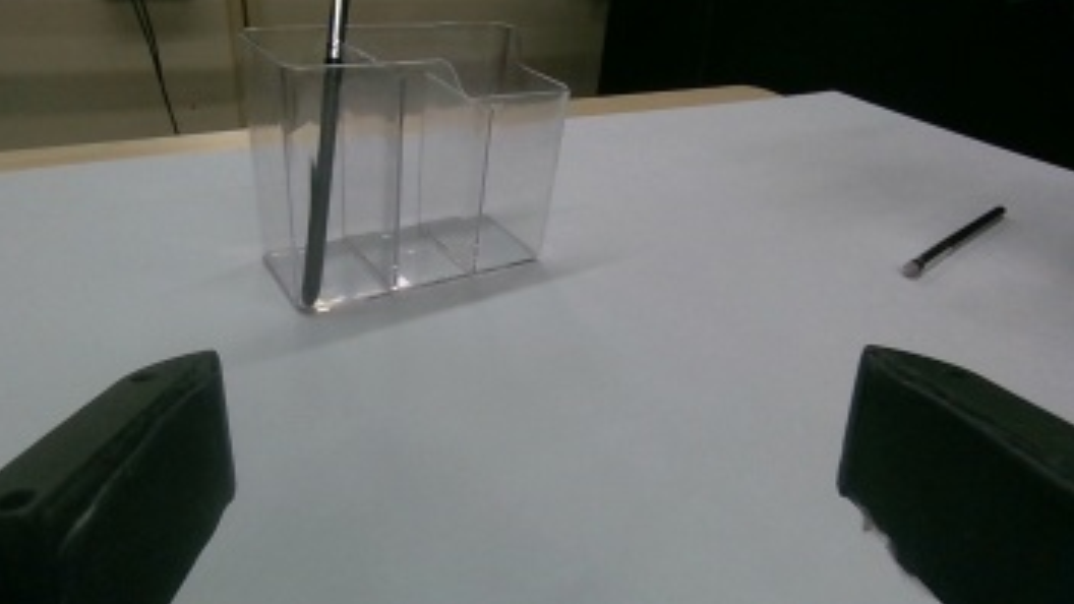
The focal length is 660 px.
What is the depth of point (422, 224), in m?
0.28
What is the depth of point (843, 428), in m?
0.25
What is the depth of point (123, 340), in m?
0.25
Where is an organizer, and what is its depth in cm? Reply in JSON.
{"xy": [450, 126], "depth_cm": 26.2}
